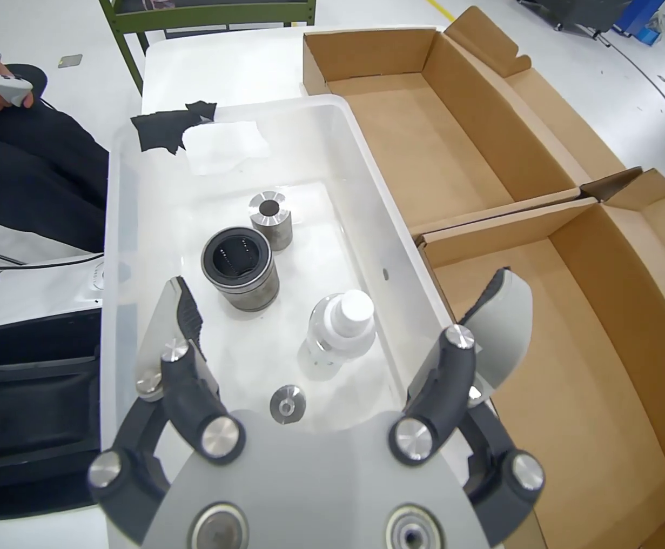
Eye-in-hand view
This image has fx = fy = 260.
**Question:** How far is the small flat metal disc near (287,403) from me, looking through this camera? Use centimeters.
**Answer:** Around 17.8cm

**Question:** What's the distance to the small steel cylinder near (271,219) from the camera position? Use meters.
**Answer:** Around 0.226m

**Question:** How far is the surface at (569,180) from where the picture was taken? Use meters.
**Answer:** Around 0.255m

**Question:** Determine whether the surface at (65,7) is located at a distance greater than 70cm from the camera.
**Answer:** Yes

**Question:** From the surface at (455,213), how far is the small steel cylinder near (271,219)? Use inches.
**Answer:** Around 8.5in

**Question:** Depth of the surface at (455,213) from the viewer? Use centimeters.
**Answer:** Around 30.4cm

